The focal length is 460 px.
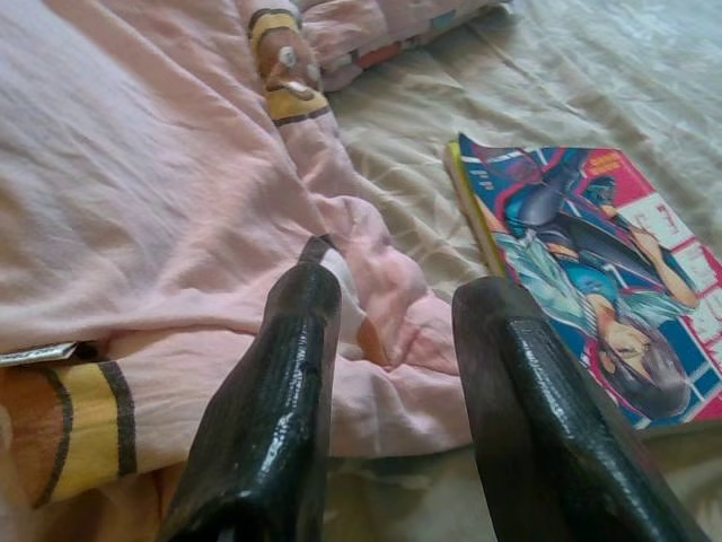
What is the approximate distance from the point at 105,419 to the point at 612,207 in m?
0.296

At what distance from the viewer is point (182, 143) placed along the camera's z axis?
0.637ft

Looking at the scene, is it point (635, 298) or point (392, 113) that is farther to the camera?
point (392, 113)

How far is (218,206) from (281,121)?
7.7cm

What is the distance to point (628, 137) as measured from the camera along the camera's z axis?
0.361 m

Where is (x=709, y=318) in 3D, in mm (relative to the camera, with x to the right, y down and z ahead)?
(182, 25, 237)

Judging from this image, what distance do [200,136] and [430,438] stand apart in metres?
0.161

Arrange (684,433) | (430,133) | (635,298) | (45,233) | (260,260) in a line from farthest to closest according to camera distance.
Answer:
1. (430,133)
2. (635,298)
3. (684,433)
4. (260,260)
5. (45,233)

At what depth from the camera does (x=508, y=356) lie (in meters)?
0.068

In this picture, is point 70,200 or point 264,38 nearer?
point 70,200

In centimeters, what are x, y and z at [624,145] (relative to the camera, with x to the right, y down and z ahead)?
(20.5, -9.9, 35.3)

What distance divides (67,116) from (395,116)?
0.719 feet

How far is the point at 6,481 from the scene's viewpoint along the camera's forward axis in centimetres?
11.0

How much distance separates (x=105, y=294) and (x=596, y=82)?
17.57 inches

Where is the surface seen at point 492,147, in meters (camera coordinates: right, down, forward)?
(0.089, -0.086, 0.313)

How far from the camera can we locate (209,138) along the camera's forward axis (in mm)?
201

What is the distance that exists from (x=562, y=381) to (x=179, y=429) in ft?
0.308

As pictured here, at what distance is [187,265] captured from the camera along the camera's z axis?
162 millimetres

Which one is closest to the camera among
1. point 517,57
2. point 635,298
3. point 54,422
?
point 54,422

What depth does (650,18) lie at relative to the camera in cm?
54.4

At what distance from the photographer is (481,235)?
0.256m

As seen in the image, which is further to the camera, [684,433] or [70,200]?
[684,433]

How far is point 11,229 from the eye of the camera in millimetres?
129
